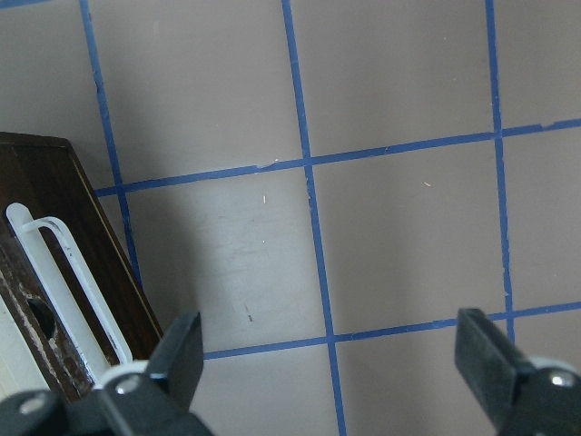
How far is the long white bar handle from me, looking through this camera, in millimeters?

367

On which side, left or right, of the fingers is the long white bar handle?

left

